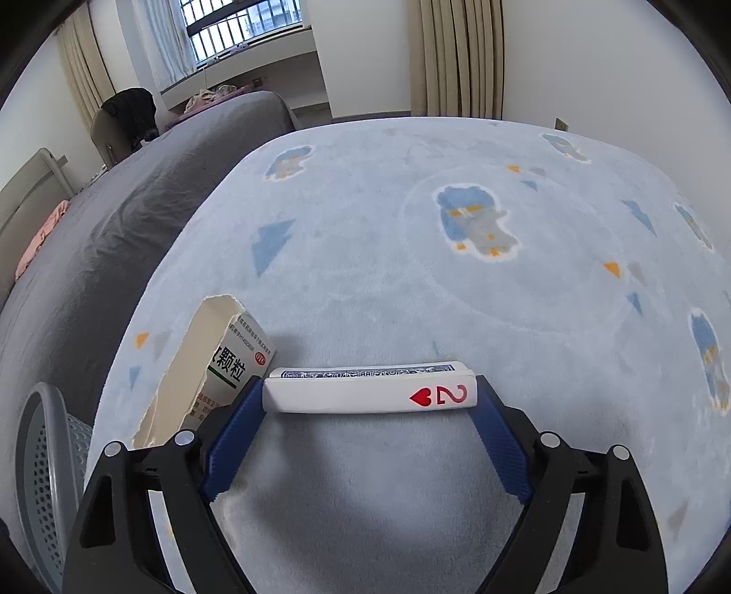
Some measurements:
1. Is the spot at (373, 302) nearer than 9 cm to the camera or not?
no
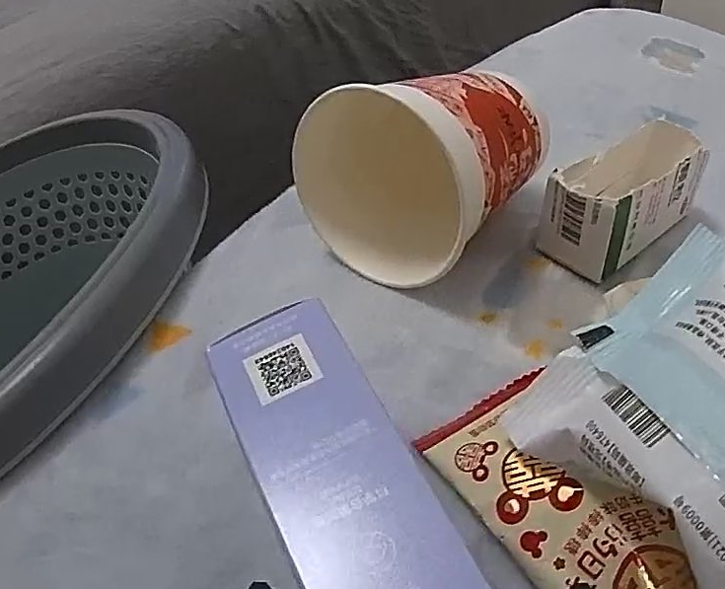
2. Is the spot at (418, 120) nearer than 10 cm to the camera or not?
no
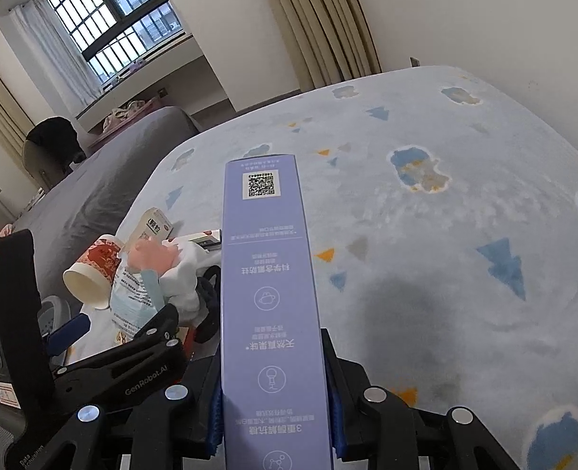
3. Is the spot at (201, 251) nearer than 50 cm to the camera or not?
yes
